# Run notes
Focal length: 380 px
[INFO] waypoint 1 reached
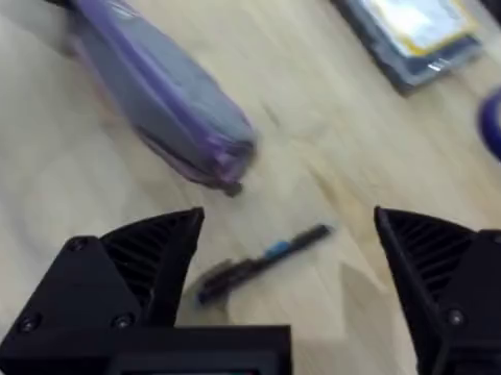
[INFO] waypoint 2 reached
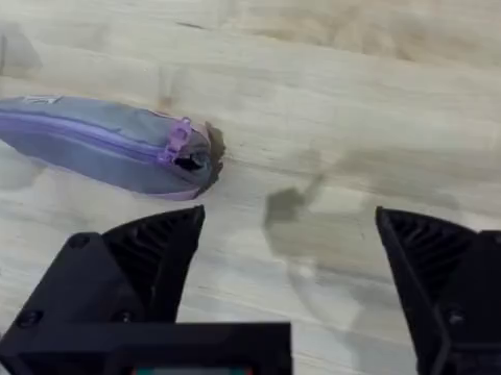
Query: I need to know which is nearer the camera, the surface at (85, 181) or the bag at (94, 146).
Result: The bag at (94, 146).
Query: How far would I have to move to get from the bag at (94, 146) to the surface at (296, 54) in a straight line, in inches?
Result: 8.4 inches.
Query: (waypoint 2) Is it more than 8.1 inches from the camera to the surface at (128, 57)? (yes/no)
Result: Yes.
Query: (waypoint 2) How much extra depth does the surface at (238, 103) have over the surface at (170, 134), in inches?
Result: 2.5 inches.
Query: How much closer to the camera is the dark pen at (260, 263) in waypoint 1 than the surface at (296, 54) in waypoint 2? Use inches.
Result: 2.1 inches.
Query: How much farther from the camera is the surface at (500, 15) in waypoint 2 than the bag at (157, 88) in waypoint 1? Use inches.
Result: 2.4 inches.
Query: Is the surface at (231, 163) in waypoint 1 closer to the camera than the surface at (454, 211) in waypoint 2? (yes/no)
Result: Yes.
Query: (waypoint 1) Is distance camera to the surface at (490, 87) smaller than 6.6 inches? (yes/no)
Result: No.
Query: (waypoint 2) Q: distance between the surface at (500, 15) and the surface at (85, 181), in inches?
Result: 18.3 inches.
